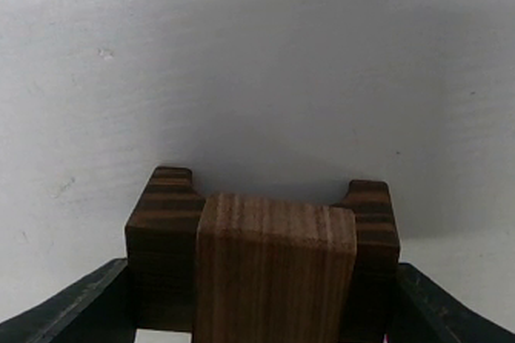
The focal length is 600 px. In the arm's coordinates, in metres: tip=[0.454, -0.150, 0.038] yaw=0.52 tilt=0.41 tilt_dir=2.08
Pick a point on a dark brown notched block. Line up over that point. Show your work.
Dark brown notched block: pixel (162, 226)
Spot straight below the gripper: (262, 274)
Gap right in the image ≈ -0.020 m
Gap up in the image ≈ 0.021 m
Image right, in the arm's axes = (cos(yaw), sin(yaw)) = (cos(0.52), sin(0.52)) = (0.868, 0.497)
Image up, in the arm's axes = (-sin(yaw), cos(yaw)) = (-0.497, 0.868)
Move = gap right × image right + gap up × image up = -0.020 × (0.868, 0.497) + 0.021 × (-0.497, 0.868) = (-0.028, 0.008) m
Target = tip + move = (0.454, -0.150) + (-0.028, 0.008) = (0.426, -0.142) m
Distance to move = √((-0.028)² + 0.008²) = 0.029 m
Already lined up (within 0.02 m)? 0.029 ≥ 0.02, so no
